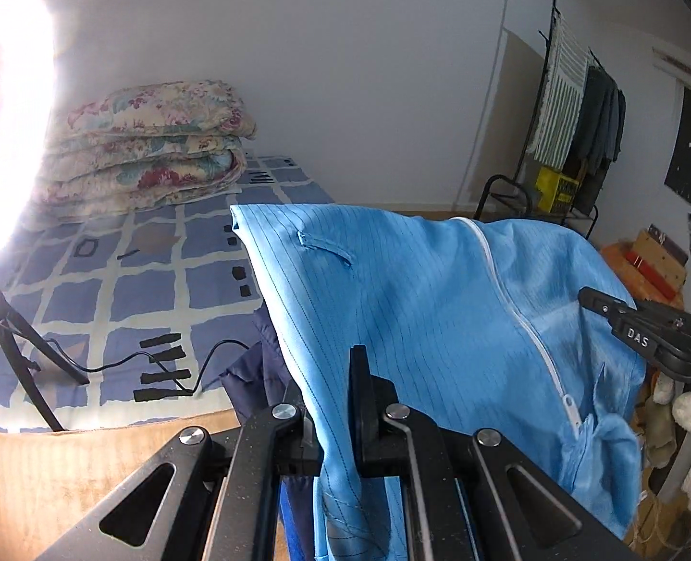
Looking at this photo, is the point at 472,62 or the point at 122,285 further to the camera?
the point at 472,62

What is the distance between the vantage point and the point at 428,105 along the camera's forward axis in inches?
54.33

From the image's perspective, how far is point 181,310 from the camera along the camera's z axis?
0.421 meters

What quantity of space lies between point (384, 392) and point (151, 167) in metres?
0.810

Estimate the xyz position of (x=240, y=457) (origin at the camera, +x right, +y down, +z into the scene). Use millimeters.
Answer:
(-25, 43, 60)

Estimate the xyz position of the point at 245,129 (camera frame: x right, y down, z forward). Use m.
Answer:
(-0.268, -0.407, 0.703)

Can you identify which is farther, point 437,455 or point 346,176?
point 346,176

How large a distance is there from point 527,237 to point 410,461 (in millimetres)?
266

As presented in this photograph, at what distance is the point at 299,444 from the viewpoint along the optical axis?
0.243 feet

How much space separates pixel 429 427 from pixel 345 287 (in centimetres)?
10.0

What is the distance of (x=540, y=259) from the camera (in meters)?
0.243

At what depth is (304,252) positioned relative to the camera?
154 mm

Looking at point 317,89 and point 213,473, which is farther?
point 317,89

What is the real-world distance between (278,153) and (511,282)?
1217 mm

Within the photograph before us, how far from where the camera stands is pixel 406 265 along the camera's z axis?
0.201 meters

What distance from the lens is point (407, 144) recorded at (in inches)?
58.12

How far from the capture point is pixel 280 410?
0.082 m
